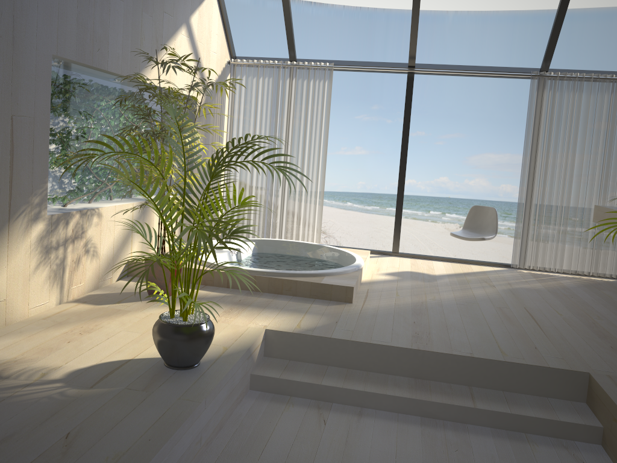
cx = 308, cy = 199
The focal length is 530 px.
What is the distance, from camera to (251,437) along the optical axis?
8.19ft

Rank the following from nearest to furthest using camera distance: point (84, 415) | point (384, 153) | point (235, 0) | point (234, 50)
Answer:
point (84, 415) < point (234, 50) < point (235, 0) < point (384, 153)

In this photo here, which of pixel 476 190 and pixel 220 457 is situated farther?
pixel 476 190

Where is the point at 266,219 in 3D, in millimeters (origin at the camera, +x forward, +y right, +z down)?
(6195, -493, 235)

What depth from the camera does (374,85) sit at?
628 inches

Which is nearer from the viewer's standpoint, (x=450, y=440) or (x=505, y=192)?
(x=450, y=440)

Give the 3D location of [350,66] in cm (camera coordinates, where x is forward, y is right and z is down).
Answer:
(598, 48, -150)

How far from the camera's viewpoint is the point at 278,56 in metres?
15.5

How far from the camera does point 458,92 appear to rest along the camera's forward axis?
51.2 ft

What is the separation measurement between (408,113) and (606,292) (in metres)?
2.64

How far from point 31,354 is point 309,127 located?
403 centimetres

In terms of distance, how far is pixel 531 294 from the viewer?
15.3ft

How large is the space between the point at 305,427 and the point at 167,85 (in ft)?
10.5

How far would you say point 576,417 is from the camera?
108 inches

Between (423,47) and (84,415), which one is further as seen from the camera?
(423,47)

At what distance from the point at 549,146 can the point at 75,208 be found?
4563mm

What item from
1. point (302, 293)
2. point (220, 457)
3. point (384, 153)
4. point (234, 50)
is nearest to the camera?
point (220, 457)

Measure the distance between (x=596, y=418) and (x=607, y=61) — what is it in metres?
14.0

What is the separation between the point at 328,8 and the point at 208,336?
14.6 m

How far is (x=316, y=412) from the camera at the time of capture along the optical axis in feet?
9.15

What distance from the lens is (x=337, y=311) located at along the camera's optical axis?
146 inches

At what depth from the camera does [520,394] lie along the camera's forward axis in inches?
117

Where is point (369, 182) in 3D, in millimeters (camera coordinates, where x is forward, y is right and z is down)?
(16198, 1857, -519)
